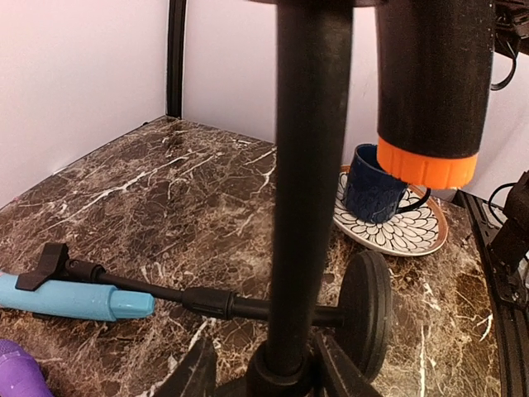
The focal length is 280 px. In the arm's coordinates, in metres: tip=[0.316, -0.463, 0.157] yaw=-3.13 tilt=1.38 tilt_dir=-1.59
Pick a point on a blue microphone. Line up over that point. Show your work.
Blue microphone: at (100, 302)
Going straight down, the gripper lands at: (264, 350)
Offset right in the image ~ -0.122 m
Offset up in the image ~ 0.071 m
Image right, in the arm's axes = (cos(yaw), sin(yaw)) = (cos(-3.13), sin(-3.13)) = (-1.000, -0.012)
Image up, in the arm's axes = (-sin(yaw), cos(yaw)) = (0.012, -1.000)
Move = offset right * image right + offset up * image up = -0.122 * (-1.000, -0.012) + 0.071 * (0.012, -1.000) = (0.123, -0.070) m
Target = tip + move = (0.316, -0.463) + (0.123, -0.070) = (0.439, -0.533) m
Distance to move = sqrt(0.123**2 + (-0.070)**2) = 0.142 m
Lined up before moving (within 0.02 m)? 0.142 >= 0.02, so no
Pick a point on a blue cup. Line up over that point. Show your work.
Blue cup: at (374, 194)
Going straight down, the gripper lands at: (264, 350)
Offset right in the image ~ 0.161 m
Offset up in the image ~ 0.247 m
Image right, in the arm's axes = (cos(yaw), sin(yaw)) = (cos(-3.13), sin(-3.13)) = (-1.000, -0.012)
Image up, in the arm's axes = (-sin(yaw), cos(yaw)) = (0.012, -1.000)
Move = offset right * image right + offset up * image up = 0.161 * (-1.000, -0.012) + 0.247 * (0.012, -1.000) = (-0.158, -0.249) m
Target = tip + move = (0.316, -0.463) + (-0.158, -0.249) = (0.158, -0.712) m
Distance to move = sqrt((-0.158)**2 + (-0.249)**2) = 0.295 m
Lined up before moving (within 0.02 m)? 0.295 >= 0.02, so no
